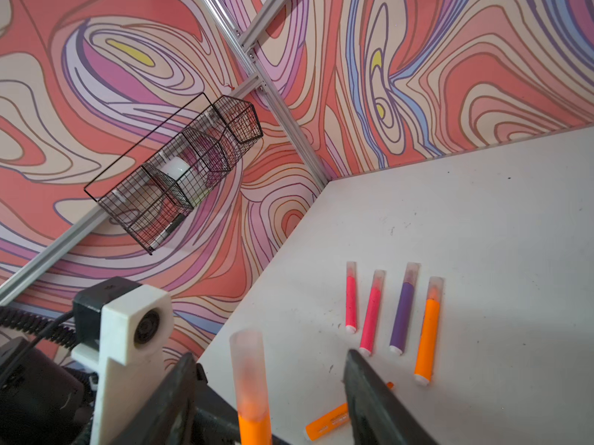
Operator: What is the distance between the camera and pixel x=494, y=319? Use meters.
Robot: About 0.308 m from the camera.
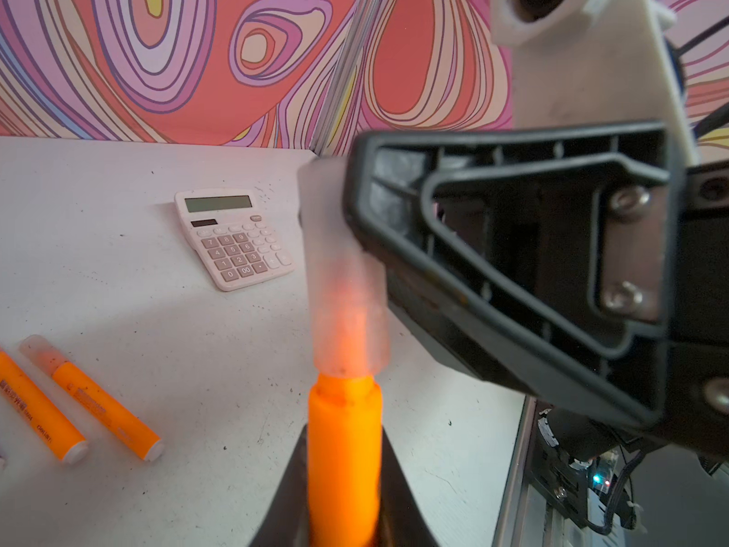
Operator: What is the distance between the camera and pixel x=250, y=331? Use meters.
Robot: About 0.332 m from the camera.
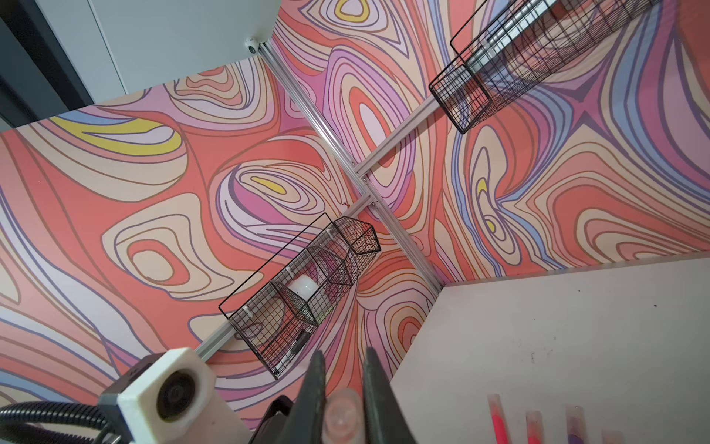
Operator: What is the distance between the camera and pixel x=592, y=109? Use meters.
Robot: About 0.416 m from the camera.
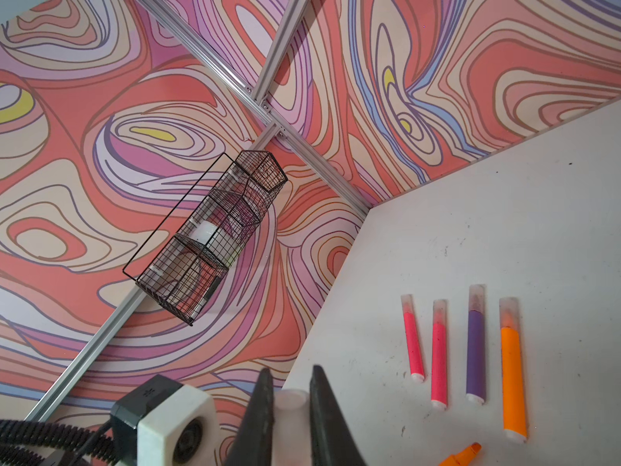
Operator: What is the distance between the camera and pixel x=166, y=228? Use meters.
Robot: About 0.587 m from the camera.
